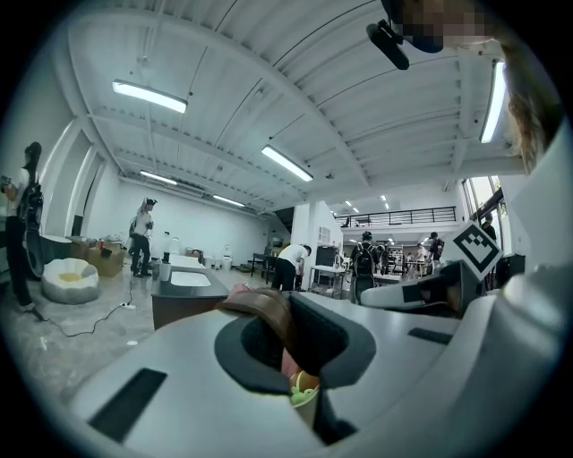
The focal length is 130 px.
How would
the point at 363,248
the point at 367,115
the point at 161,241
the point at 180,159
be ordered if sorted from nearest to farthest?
the point at 367,115
the point at 363,248
the point at 180,159
the point at 161,241

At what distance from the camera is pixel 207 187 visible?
373.6 centimetres

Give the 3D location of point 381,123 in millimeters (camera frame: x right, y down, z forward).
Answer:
(1320, -1448, 1359)

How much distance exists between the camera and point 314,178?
3.140 metres

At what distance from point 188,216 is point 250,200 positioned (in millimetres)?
2200

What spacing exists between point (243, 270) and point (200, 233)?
2081mm

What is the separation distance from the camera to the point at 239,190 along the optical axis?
4.382m

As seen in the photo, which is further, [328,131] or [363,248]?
[363,248]

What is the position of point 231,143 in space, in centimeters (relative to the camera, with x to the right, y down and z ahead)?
(-103.3, -159.0, 219.3)

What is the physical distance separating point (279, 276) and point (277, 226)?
114.56 inches

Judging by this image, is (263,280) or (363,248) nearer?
(363,248)

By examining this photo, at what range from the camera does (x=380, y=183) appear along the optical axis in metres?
2.502

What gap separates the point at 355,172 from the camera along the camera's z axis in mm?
2305

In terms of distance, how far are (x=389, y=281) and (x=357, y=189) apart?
81.07 inches

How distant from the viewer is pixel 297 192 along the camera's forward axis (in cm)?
388.3

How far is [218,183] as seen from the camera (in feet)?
12.754

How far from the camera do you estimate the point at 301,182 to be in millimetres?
3396

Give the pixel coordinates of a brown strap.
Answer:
[267,316]
